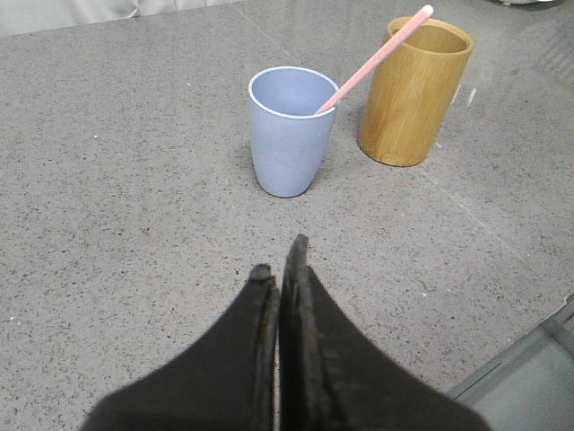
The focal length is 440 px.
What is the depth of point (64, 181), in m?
0.42
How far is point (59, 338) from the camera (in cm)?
31.4
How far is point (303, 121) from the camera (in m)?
0.35
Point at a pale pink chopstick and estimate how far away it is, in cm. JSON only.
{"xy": [419, 20], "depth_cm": 28.2}
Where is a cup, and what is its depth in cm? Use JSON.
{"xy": [290, 136], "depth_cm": 36.0}
